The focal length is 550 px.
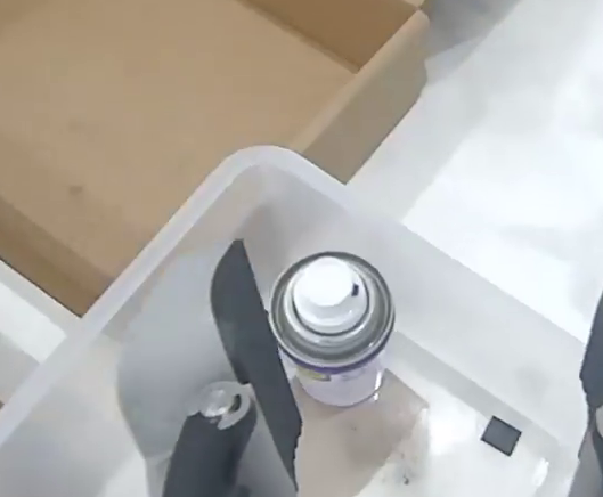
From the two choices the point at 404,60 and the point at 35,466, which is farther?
the point at 404,60

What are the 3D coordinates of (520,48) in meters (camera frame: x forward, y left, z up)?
(0.343, -0.141, 0.132)

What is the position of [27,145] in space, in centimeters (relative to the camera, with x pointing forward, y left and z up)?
(34.7, 15.4, 5.8)

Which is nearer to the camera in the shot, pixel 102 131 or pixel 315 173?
pixel 315 173

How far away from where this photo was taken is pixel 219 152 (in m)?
0.33

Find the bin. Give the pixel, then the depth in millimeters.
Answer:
[182,226], 211 millimeters

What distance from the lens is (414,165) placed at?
0.32 meters

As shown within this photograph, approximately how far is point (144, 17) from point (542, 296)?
301mm

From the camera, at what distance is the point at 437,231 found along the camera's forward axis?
0.985ft

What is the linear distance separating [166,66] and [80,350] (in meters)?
0.22

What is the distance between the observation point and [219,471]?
0.272 ft

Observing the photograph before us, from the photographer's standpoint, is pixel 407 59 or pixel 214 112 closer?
pixel 407 59

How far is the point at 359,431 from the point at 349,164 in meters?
0.14

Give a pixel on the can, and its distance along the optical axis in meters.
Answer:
(334, 330), 0.179 meters

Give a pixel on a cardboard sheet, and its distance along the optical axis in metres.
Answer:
(365, 454), 0.260 metres

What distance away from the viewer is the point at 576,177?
11.99 inches

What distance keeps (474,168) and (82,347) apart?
0.735 feet

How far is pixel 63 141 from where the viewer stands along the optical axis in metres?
0.34

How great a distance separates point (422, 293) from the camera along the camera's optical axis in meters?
0.23

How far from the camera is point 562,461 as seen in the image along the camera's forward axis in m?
0.25
